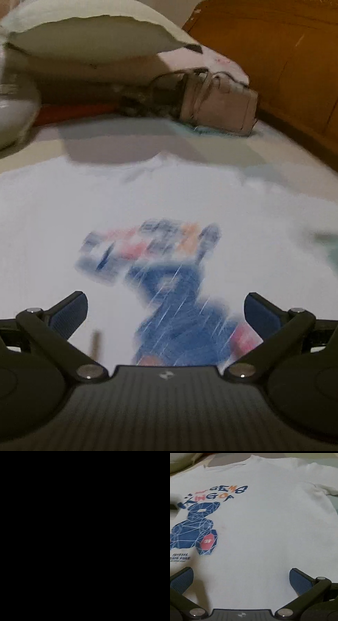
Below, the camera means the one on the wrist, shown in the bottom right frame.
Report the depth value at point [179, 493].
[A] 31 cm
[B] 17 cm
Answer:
[A]
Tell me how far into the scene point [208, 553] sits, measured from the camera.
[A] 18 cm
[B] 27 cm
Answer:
[A]
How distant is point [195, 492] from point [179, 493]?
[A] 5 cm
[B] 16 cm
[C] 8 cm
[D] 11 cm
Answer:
[A]
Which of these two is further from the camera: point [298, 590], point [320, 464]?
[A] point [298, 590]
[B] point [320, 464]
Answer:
[B]
